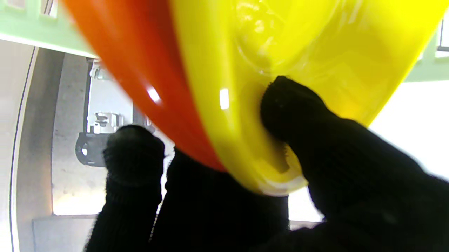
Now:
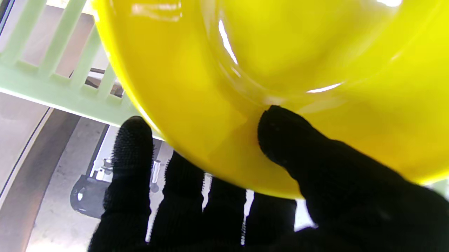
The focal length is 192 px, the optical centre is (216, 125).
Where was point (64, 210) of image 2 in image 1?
[75, 167]
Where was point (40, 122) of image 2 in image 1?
[22, 95]
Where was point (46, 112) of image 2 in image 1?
[25, 84]
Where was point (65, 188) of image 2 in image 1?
[69, 147]
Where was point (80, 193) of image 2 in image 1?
[84, 149]
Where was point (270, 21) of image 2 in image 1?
out of view
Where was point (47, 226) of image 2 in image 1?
[65, 184]
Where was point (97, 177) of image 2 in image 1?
[95, 132]
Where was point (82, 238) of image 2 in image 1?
[99, 187]
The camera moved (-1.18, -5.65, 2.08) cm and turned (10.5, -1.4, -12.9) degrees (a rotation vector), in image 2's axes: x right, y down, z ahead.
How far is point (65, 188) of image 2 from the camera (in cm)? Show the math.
Same point in image 1: (69, 147)
Lens distortion: small
With the camera's turn undone = (69, 147) rotated by (-10.5, 1.4, 12.9) degrees = (68, 149)
Parallax in y = 149 - 188 = -39 px
Pixels from centre = 149 - 125 = 24 px
Depth = (focal length * move down - pixels from centre * move ahead) / parallax = (192 * (-5.65) - 24 * 2.08) / (-39) = (-1084.8 - 49.92) / (-39) = -1134.72 / (-39) = 29.1 cm
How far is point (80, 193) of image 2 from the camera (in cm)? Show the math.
Same point in image 1: (84, 149)
Lens distortion: small
With the camera's turn undone = (84, 149) rotated by (-10.5, 1.4, 12.9) degrees = (82, 154)
Parallax in y = 154 - 193 = -39 px
Pixels from centre = 154 - 125 = 29 px
Depth = (focal length * move down - pixels from centre * move ahead) / parallax = (192 * (-5.65) - 29 * 2.08) / (-39) = (-1084.8 - 60.32) / (-39) = -1145.12 / (-39) = 29.4 cm
